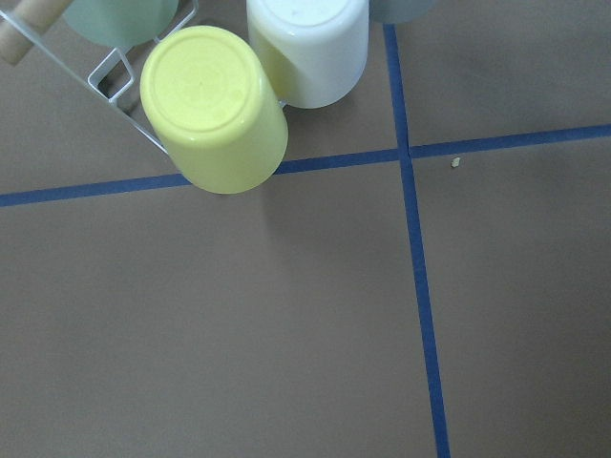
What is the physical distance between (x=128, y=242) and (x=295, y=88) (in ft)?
0.625

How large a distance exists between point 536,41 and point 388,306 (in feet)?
0.811

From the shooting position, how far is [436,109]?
1.175 feet

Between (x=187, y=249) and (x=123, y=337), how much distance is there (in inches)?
3.34

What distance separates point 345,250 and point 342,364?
0.291 feet

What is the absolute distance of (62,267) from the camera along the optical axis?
354 mm

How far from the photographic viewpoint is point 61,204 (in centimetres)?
35.7

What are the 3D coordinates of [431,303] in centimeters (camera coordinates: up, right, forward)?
(-5.7, 9.9, 34.8)

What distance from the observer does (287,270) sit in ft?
1.153

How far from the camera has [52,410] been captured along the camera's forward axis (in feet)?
1.137

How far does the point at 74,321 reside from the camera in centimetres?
35.1

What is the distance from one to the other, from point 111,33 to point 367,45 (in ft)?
0.515

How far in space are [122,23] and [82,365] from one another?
0.254 meters

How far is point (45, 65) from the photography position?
0.363m

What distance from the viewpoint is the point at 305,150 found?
357mm

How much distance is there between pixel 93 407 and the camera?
0.346 metres

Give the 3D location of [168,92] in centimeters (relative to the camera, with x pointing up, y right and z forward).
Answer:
(6.3, -6.2, 20.0)

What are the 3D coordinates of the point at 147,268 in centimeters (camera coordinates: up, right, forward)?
(-2.9, -12.6, 35.3)
